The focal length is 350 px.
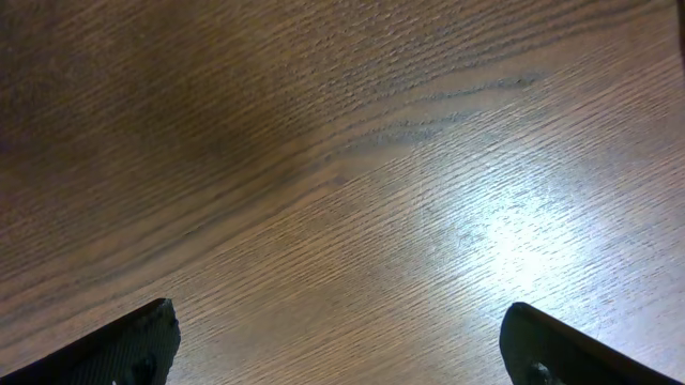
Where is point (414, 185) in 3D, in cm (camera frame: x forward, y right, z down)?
(16.3, 3.5, -0.3)

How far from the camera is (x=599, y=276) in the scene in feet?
0.61

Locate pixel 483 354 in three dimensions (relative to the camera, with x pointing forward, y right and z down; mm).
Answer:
(192, 80, 91)

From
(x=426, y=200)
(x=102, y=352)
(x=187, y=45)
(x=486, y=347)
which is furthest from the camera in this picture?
(x=486, y=347)

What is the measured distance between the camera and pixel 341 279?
17.2 cm

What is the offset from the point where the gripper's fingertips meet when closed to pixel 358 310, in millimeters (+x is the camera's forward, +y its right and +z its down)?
(82, 10, 26)

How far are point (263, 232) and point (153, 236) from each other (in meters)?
0.05

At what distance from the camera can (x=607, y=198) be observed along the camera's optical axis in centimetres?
17.5

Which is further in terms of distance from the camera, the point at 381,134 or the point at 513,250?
the point at 513,250

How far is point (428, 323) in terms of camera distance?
183 millimetres

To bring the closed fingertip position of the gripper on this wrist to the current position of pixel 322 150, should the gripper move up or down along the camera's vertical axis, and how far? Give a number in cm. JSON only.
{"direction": "up", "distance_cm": 5.3}

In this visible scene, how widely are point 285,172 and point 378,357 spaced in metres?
0.11

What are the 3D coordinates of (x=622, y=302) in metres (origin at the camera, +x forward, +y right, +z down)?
(0.192, 0.158, 0.062)

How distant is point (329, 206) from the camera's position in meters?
0.16

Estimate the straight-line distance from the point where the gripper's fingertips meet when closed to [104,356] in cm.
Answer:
5.3

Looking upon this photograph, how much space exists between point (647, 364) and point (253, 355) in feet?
0.76

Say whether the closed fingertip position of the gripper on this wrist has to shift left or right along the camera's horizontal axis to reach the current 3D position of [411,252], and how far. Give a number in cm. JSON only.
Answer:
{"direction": "right", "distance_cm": 3.6}

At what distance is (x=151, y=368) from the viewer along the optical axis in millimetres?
83

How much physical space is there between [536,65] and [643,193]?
0.09m

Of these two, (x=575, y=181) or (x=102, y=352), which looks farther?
(x=575, y=181)

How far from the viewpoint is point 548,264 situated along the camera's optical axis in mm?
181

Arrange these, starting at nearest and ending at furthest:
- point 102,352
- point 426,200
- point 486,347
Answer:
point 102,352
point 426,200
point 486,347

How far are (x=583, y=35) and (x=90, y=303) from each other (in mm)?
258

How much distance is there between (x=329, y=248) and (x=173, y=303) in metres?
0.08

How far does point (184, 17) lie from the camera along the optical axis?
13.7cm

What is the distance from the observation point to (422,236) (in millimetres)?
170

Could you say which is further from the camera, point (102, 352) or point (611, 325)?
point (611, 325)
